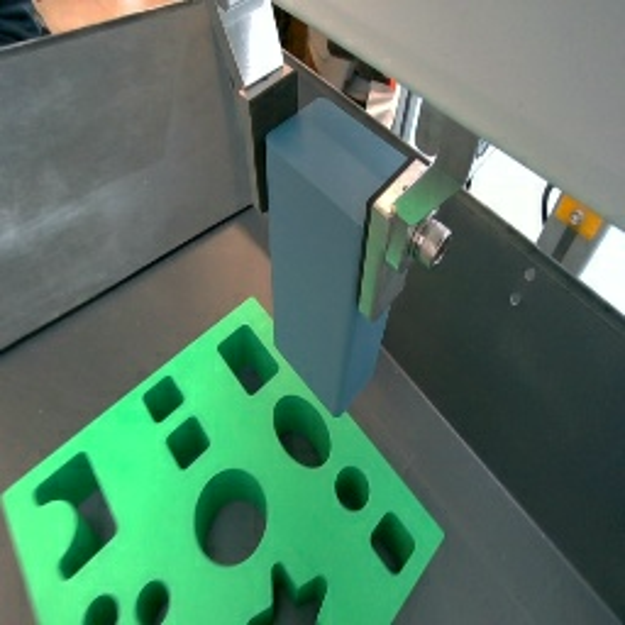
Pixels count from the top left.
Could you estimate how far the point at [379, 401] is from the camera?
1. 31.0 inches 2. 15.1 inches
2. 15.1 inches
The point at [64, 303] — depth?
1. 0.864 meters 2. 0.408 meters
2. 0.408 meters
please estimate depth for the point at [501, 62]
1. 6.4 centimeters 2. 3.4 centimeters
1. 6.4 centimeters
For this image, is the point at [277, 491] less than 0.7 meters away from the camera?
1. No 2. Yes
2. Yes
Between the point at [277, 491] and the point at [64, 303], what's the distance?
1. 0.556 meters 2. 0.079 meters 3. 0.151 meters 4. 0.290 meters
4. 0.290 meters
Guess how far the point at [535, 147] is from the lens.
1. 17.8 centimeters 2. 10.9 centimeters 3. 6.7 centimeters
3. 6.7 centimeters
